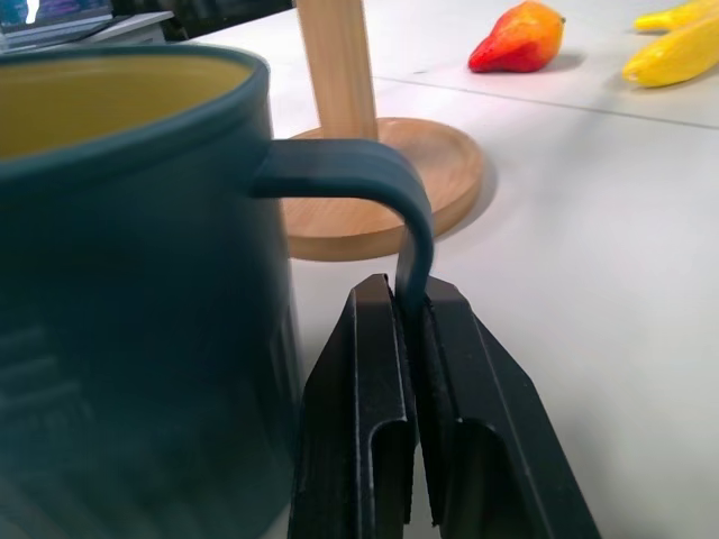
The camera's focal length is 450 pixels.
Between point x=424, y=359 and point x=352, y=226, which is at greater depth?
It's point x=352, y=226.
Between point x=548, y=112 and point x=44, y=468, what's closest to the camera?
Should be point x=44, y=468.
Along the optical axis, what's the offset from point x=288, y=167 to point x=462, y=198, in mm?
Approximately 140 mm.
